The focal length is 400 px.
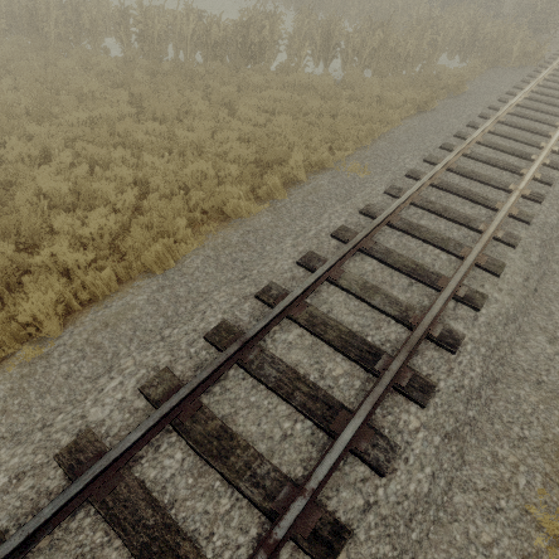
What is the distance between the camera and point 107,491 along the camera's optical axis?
3.57m

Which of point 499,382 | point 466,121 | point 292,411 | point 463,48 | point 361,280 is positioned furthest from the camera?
point 463,48

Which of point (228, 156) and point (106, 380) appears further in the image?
point (228, 156)

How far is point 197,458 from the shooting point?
13.1 feet

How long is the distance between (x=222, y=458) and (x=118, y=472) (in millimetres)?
991

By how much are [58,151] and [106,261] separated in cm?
411

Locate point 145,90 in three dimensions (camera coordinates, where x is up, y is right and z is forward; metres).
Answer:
(5.73, -4.07, 11.63)

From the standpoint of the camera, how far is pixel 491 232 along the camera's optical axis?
24.4 ft

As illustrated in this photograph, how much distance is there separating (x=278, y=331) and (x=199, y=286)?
1454 millimetres

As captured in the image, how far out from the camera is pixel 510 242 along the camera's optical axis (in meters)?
7.59

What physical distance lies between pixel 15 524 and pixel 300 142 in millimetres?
9576

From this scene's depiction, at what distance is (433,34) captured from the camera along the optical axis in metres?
18.9

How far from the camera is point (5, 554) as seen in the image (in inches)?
117

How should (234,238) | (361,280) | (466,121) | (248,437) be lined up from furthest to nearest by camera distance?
1. (466,121)
2. (234,238)
3. (361,280)
4. (248,437)

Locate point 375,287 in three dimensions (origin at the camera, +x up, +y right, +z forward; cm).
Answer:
(-11, 139, 620)

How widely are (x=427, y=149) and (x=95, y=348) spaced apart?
29.6 ft

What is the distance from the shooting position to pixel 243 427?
4.32m

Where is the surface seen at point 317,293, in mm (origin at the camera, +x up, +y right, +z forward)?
(-205, 527, 5999)

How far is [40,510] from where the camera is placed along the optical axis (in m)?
3.22

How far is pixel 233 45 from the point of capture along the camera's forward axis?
1552 cm

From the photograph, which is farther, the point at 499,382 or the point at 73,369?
the point at 499,382

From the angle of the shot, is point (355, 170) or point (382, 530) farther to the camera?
point (355, 170)

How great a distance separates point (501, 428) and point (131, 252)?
5.79 metres
